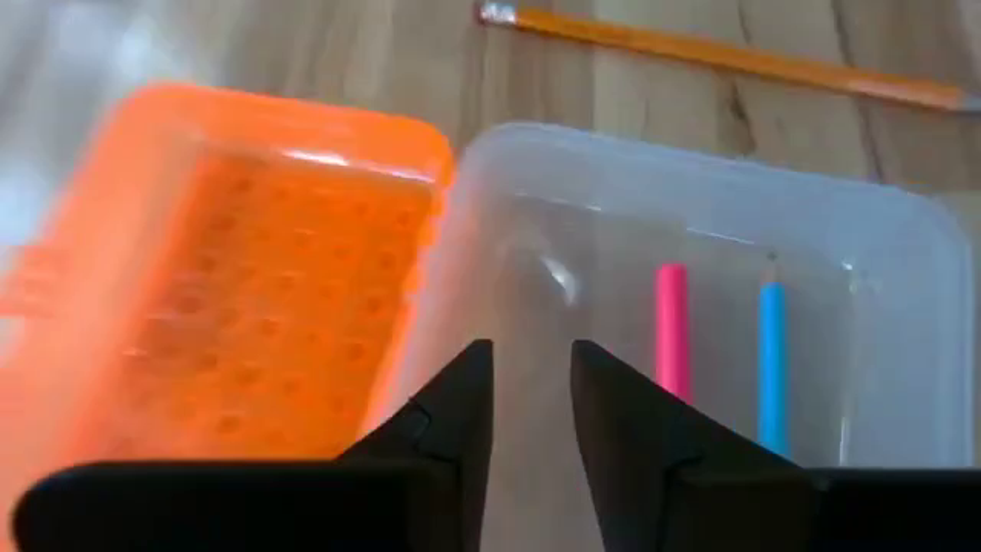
To grab the pink pencil at pixel (672, 331), should the operator jog the gripper to the right or left, as seen in the camera image?
Answer: right
Which direction, left or right, would the lid at pixel (230, 292) travel in this view if relocated farther from the gripper on the same side?
Answer: left
If someone accidentally deleted half the image and the pink pencil at pixel (672, 331) vanished, which half went, right or left?
Answer: right
